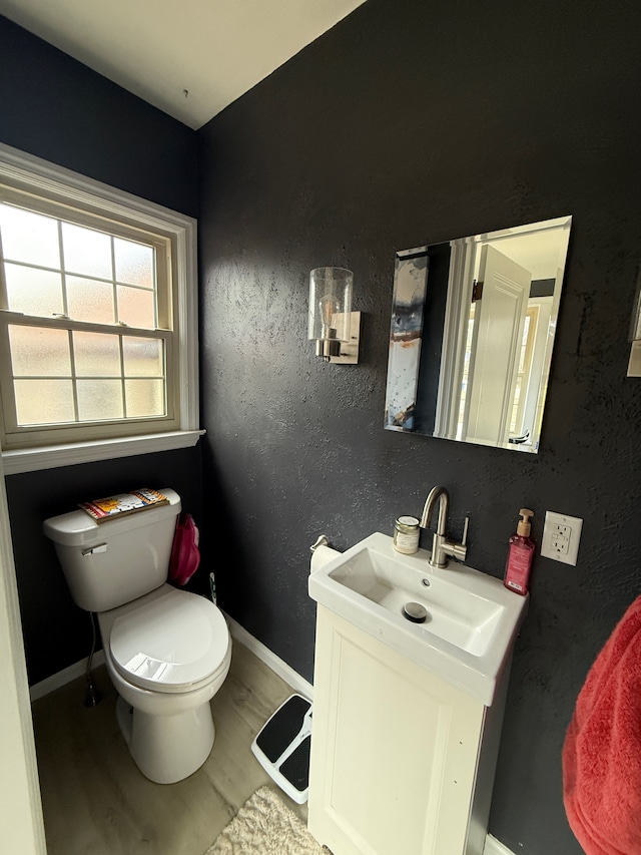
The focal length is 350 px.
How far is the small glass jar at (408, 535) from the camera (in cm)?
107.9
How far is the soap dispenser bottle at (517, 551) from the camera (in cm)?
89.8
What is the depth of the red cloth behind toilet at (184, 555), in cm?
169.7
